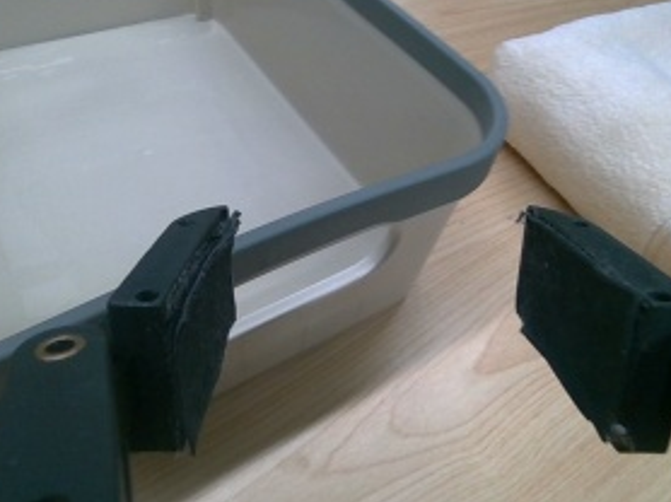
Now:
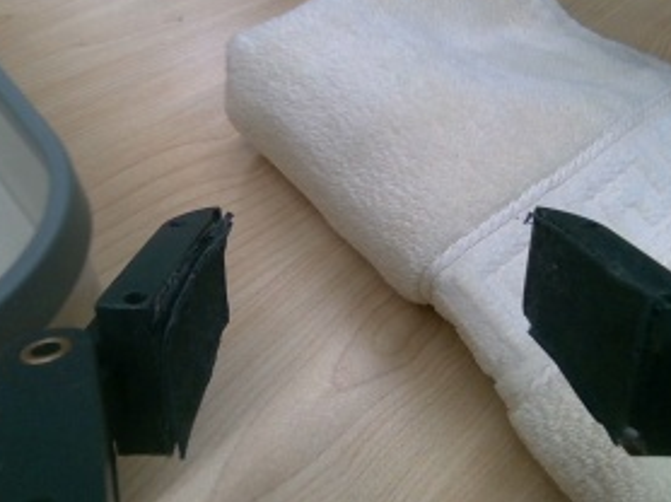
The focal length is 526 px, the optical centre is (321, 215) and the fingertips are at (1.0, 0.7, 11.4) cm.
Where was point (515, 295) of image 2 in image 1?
out of view
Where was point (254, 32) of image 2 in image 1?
[521, 42]
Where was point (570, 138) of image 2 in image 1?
out of view
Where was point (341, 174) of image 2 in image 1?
[594, 151]
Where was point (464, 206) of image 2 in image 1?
out of view
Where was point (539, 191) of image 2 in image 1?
out of view
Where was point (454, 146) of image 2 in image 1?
out of view
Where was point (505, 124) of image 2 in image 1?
out of view
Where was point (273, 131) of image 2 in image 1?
[533, 115]
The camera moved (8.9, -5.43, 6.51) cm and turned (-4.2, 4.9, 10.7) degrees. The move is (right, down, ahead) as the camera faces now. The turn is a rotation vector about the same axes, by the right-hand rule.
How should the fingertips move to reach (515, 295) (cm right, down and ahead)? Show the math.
Match in image 1: out of view, so can't triangulate
Estimated depth ~ 15.1 cm
Right of the camera = (x - centre x) * depth / focal length = (515 - 321) * 15.1 / 526 = 5.6 cm
Down from the camera = (y - centre y) * depth / focal length = (295 - 215) * 15.1 / 526 = 2.3 cm
Offset = (right, down, depth) - fingertips = (5.6, 2.3, 15.1) - (1.0, 0.7, 11.4) = (4.6, 1.6, 3.7) cm
Is that point where the fingertips would close? no
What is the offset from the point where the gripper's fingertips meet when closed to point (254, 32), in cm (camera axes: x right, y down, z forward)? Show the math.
Match in image 1: (521, 42)
Lens distortion: small
Corrected for the turn = (521, 42) rotated by (4.2, -4.9, -10.7) degrees = (437, -27)
Disparity in x = 437 - 254 = 183 px
Pixels from centre = 437 - 321 = 116 px
Depth = (focal length * move right - pixels from centre * move ahead) / disparity = (526 * 8.9 - 116 * 6.51) / 183 = (4681.4 - 755.16) / 183 = 3926.24 / 183 = 21.5 cm
Right of the camera = (x - centre x) * depth / focal length = (254 - 321) * 21.5 / 526 = -2.7 cm
Down from the camera = (y - centre y) * depth / focal length = (32 - 215) * 21.5 / 526 = -7.5 cm
Offset = (right, down, depth) - fingertips = (-2.7, -7.5, 21.5) - (1.0, 0.7, 11.4) = (-3.7, -8.2, 10.1) cm
Is that point where the fingertips would close? no
